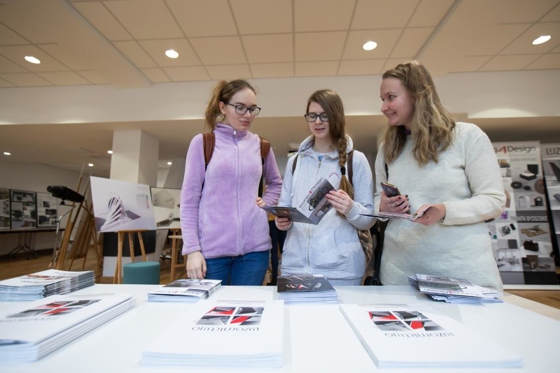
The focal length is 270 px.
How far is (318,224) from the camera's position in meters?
1.25

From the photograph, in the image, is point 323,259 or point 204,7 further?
point 204,7

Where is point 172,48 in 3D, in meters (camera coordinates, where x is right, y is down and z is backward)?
(-1.41, -1.81, -3.57)

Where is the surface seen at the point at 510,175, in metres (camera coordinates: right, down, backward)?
(3.65, -0.17, -4.31)

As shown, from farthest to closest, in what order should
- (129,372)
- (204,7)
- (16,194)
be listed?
(16,194)
(204,7)
(129,372)

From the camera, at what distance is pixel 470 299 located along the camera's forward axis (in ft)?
2.71

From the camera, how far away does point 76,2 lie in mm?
2801

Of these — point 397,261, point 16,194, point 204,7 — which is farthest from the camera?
point 16,194

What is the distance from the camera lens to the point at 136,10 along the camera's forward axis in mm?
2920

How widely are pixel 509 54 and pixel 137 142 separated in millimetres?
5965

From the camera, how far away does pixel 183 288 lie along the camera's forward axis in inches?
35.8

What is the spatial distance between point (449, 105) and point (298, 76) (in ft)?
7.83

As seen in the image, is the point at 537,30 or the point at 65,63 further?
the point at 65,63

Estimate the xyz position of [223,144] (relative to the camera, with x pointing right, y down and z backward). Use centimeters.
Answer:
(-29, -21, -137)

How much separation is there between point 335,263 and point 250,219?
1.43ft

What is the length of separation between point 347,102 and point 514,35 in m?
2.11

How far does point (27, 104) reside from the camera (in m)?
4.61

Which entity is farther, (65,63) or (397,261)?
(65,63)

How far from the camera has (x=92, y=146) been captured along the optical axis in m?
6.12

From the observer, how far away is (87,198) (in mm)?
5430

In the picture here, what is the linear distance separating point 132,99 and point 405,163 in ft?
15.3

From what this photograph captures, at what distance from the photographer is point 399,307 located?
0.75m

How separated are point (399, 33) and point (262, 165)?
115 inches
